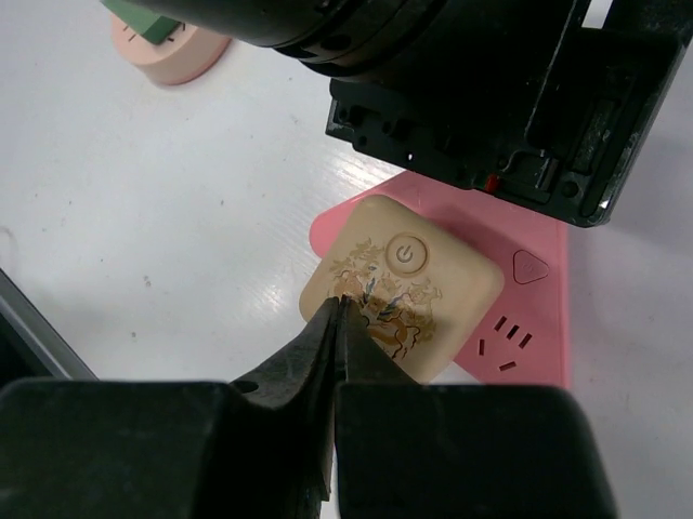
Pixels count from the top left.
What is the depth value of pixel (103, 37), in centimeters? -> Approximately 38.0 centimeters.
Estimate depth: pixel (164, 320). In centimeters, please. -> Approximately 30.5 centimeters.
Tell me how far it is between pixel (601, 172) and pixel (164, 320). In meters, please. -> Approximately 0.287 meters.
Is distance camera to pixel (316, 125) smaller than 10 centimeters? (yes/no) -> No.
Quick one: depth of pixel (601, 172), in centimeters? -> Approximately 11.5 centimeters.
